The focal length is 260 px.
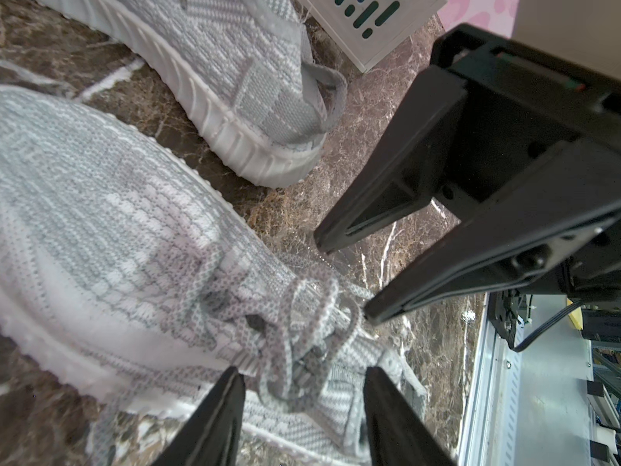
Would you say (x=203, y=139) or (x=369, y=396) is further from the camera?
(x=203, y=139)

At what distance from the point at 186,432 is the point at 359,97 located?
274 mm

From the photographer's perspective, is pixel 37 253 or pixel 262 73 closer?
pixel 37 253

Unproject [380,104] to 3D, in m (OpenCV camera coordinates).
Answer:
(0.075, -0.130, 0.282)

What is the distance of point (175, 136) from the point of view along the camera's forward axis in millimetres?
149

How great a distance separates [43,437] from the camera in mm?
101

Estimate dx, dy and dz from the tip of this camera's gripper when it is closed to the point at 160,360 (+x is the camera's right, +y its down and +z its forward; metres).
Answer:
(-0.056, -0.004, 0.004)

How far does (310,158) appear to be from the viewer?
0.16 metres

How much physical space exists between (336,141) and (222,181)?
0.372 ft

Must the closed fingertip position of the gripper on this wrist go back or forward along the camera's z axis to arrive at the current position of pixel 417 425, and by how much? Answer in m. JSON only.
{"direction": "back", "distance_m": 0.028}

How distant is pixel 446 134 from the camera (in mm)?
107

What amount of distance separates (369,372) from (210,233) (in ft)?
0.27

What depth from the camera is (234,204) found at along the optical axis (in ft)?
0.54

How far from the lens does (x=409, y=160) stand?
0.340 ft

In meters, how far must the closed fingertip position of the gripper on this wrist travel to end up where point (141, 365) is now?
0.06

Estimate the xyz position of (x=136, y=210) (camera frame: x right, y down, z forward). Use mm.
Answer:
(-72, -9, 106)

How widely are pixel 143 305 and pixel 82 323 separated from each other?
1.9 cm

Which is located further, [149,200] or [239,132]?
[239,132]

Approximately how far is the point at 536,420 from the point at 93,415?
1.905 feet

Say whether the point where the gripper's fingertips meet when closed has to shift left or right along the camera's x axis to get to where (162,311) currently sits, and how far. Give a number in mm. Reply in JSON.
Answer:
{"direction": "left", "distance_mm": 56}

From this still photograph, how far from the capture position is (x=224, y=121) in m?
0.14

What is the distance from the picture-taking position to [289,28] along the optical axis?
4.17 inches

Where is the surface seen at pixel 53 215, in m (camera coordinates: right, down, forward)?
(-0.094, -0.006, 0.092)

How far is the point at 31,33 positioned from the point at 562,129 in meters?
0.22

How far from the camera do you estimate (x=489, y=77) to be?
0.10m
